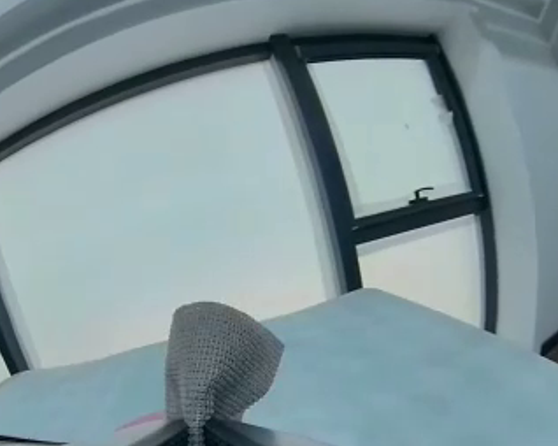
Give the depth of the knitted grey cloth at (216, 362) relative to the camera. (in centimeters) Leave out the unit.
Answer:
9.4
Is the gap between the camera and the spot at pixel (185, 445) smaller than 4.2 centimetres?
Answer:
No.
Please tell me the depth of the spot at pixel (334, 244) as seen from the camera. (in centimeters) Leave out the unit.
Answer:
112.9
